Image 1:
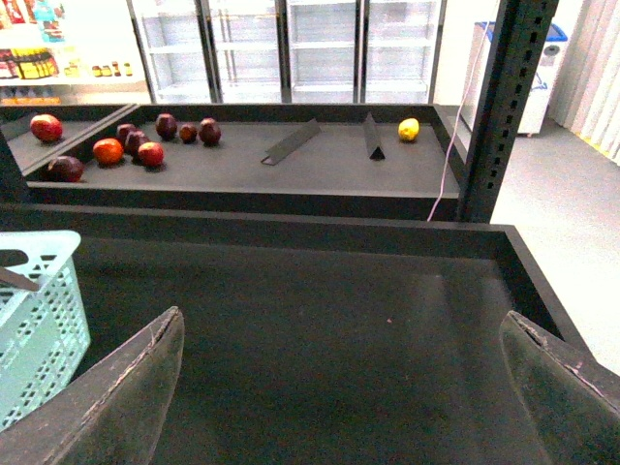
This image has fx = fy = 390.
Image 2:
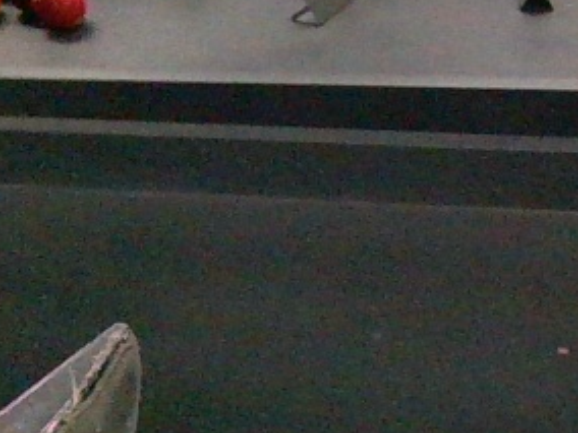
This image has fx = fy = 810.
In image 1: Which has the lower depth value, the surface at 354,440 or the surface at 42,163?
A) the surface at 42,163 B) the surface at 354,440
B
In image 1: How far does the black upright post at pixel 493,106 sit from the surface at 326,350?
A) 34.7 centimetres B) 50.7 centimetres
B
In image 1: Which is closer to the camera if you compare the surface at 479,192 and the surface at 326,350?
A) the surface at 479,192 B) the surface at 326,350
B
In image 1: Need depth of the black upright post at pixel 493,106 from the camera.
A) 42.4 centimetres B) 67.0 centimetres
B
